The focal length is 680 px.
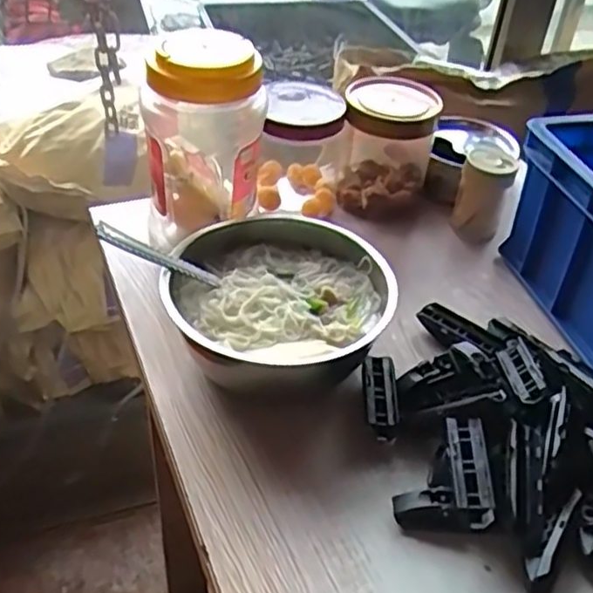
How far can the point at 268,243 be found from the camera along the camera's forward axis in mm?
529

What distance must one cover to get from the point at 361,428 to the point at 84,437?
916 mm

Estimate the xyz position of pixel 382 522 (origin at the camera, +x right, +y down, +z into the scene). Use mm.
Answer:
(51, 135, 406)

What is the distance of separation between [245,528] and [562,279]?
0.308m

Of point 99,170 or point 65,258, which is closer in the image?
point 99,170

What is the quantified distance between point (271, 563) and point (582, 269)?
0.312 m

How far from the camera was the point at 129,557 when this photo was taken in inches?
46.38

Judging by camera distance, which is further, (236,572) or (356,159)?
(356,159)

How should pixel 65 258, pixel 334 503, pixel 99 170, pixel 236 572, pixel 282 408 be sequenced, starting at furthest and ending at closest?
1. pixel 65 258
2. pixel 99 170
3. pixel 282 408
4. pixel 334 503
5. pixel 236 572

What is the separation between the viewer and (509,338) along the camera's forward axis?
0.510 metres

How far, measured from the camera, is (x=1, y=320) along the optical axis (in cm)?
114.8

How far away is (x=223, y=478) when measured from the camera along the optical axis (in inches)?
16.72

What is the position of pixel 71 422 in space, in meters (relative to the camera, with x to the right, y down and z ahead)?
(-0.416, 0.234, 1.262)

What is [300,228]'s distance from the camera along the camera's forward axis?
0.532m

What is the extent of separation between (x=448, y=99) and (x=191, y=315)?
1.454ft

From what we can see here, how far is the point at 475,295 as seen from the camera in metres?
0.580

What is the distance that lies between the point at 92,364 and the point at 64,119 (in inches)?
18.96

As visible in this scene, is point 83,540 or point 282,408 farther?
point 83,540

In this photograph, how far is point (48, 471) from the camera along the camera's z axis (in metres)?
1.228

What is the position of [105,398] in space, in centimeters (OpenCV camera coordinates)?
(-35.7, 19.1, 127.2)

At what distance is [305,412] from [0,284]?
2.968 feet

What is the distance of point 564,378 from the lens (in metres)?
0.454

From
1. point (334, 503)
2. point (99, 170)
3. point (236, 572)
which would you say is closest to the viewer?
point (236, 572)
